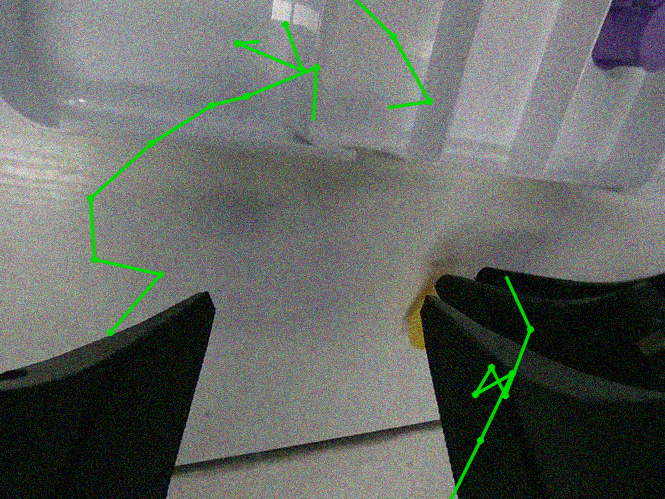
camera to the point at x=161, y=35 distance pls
170 mm
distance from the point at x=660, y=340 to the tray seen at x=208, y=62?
222 mm
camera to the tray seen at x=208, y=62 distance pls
180 mm
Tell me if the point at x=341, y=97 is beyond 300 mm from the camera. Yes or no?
no
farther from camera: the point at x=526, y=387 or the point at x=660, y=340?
the point at x=660, y=340
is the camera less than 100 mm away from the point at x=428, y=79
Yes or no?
no
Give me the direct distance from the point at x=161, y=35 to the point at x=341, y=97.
87 mm
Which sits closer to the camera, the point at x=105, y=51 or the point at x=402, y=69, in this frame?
the point at x=105, y=51
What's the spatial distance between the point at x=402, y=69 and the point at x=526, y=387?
188 mm
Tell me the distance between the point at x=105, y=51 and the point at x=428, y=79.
157 mm
